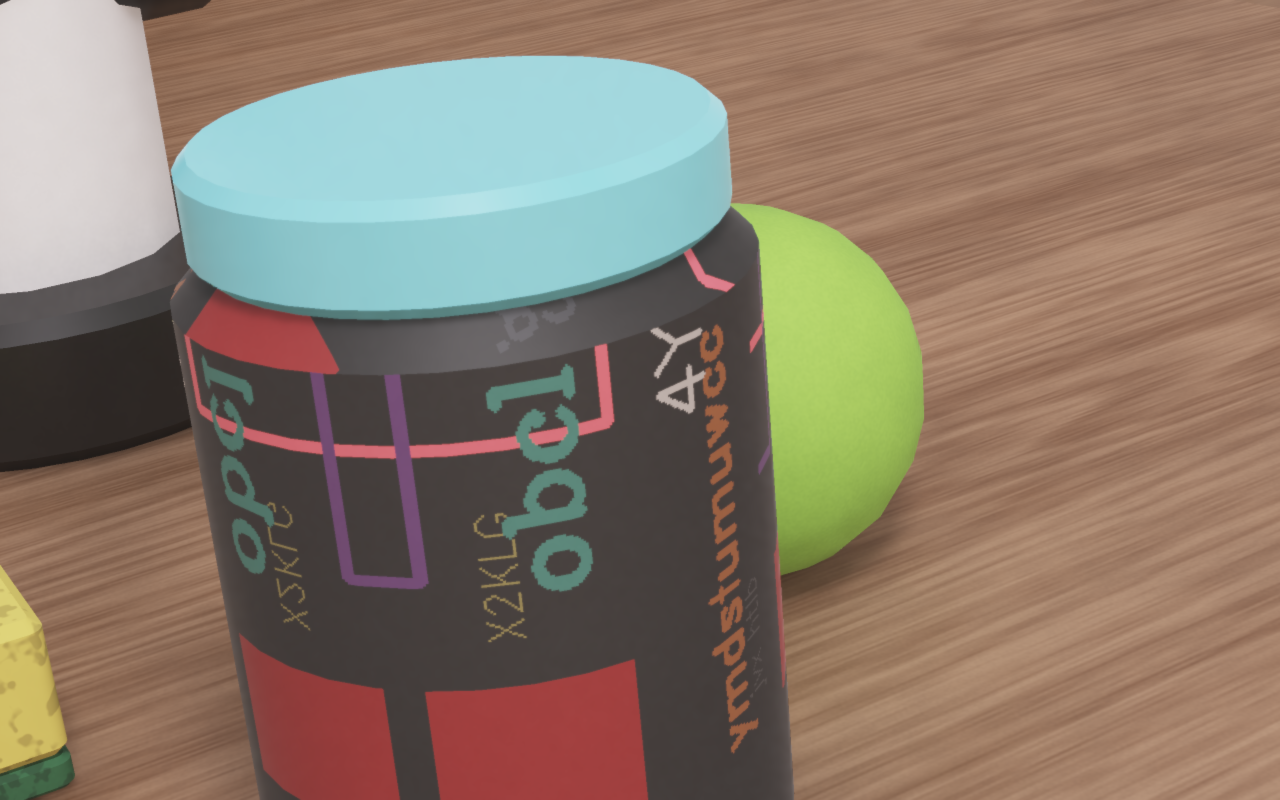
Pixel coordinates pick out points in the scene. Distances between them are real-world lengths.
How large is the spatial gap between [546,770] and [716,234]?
2.87 inches

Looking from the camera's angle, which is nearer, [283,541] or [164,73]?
[283,541]

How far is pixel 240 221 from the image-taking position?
0.816ft

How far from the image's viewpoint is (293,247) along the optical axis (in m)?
0.245

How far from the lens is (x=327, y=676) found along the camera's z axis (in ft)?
0.873

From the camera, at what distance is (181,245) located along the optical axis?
49.8 centimetres

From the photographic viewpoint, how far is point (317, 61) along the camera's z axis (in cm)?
83.0

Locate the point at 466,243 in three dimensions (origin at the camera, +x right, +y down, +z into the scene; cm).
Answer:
(-2.0, -1.8, 24.1)

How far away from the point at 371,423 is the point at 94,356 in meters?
0.231

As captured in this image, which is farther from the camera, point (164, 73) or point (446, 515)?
point (164, 73)

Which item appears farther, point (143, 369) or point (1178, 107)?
point (1178, 107)

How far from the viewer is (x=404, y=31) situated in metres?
0.869

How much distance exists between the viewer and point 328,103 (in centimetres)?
28.7

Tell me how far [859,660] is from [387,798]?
0.115 metres

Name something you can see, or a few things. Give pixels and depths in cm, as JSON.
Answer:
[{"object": "jar", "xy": [488, 435], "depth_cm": 24.7}]

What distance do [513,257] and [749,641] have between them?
6.9 centimetres

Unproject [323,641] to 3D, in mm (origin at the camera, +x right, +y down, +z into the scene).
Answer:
(-41, 31, 264)

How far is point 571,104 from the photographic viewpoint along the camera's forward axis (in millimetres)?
275
